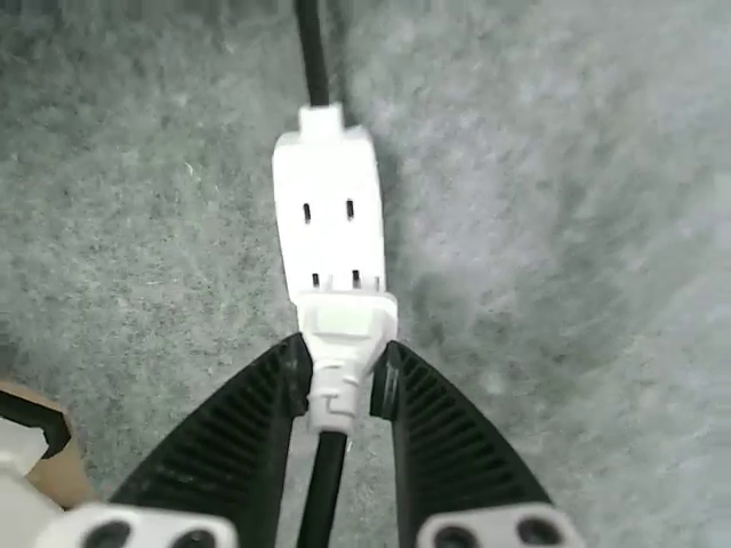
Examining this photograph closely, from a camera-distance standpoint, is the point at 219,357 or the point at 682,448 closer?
the point at 219,357

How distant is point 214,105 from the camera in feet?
0.50

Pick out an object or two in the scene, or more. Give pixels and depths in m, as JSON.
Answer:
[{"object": "white two-prong plug", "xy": [342, 324], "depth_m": 0.124}, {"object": "white rectangular outlet block", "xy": [327, 211], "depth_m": 0.140}]

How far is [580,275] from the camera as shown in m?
0.18

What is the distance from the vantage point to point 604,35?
0.480 feet

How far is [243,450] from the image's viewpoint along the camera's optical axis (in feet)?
0.29

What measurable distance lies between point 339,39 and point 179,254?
0.280 feet

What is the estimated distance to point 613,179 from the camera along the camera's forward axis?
0.17 m

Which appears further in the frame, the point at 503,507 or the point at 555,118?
the point at 555,118

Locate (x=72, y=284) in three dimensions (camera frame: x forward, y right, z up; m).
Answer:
(0.176, -0.103, -0.003)

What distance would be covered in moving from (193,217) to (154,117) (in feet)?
0.10

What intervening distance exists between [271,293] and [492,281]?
77mm

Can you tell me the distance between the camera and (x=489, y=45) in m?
0.15

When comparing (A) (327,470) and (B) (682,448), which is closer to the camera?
(A) (327,470)

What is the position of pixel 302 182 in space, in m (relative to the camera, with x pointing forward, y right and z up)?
(0.138, -0.020, 0.025)

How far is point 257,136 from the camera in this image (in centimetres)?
15.6

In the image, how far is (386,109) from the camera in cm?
15.4

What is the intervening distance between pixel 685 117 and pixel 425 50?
8.2cm
